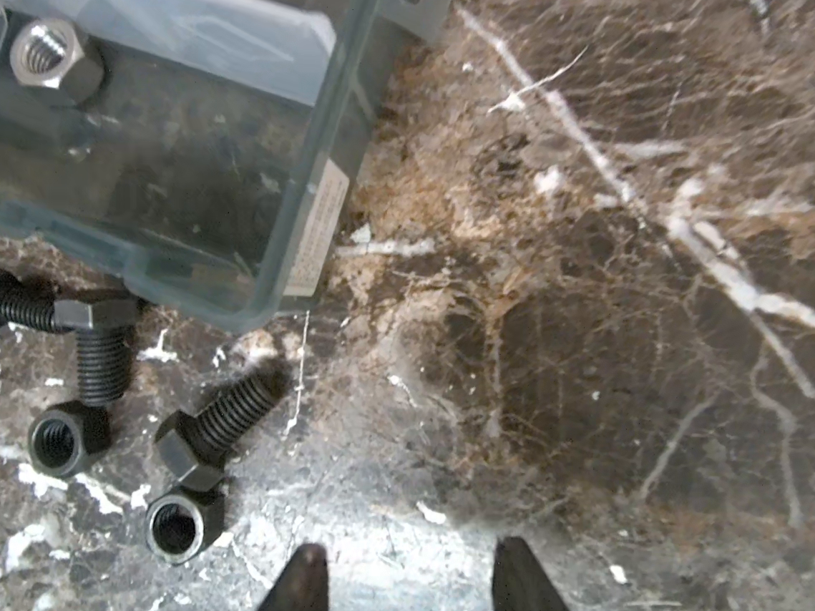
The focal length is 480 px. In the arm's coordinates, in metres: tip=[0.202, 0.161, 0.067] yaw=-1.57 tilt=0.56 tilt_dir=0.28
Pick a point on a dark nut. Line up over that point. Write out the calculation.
Dark nut: pixel (66, 440)
Spot straight below the gripper: (439, 476)
Offset right in the image ≈ -0.130 m
Offset up in the image ≈ 0.008 m
Image right, in the arm's axes = (cos(yaw), sin(yaw)) = (cos(-1.57), sin(-1.57)) = (0.001, -1.000)
Image up, in the arm's axes = (-sin(yaw), cos(yaw)) = (1.000, 0.001)
Move = offset right * image right + offset up * image up = -0.130 * (0.001, -1.000) + 0.008 * (1.000, 0.001) = (0.008, 0.130) m
New position = tip + move = (0.202, 0.161) + (0.008, 0.130) = (0.210, 0.291) m
Distance to move = sqrt(0.008^2 + 0.130^2) = 0.130 m
Lined up to begin with (within 0.02 m)? 0.130 >= 0.02, so no
